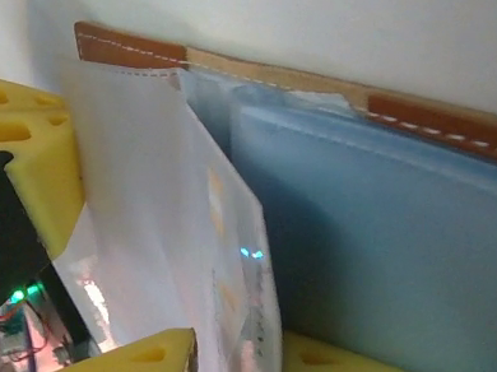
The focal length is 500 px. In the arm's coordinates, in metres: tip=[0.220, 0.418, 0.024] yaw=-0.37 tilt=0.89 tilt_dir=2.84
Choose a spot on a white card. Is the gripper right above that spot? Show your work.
White card: at (205, 237)
Where the gripper would land: (235, 352)
Error right in the image ≈ -0.021 m
Error up in the image ≈ 0.011 m
Image right, in the arm's axes = (cos(yaw), sin(yaw)) = (cos(-0.37), sin(-0.37)) = (0.932, -0.362)
Image up, in the arm's axes = (-sin(yaw), cos(yaw)) = (0.362, 0.932)
Move = error right · image right + error up · image up = -0.021 · (0.932, -0.362) + 0.011 · (0.362, 0.932) = (-0.016, 0.018) m
Goal = tip + move = (0.220, 0.418) + (-0.016, 0.018) = (0.204, 0.436) m
Length of the move = √((-0.016)² + 0.018²) = 0.024 m
Lined up (within 0.02 m)? 0.024 ≥ 0.02, so no
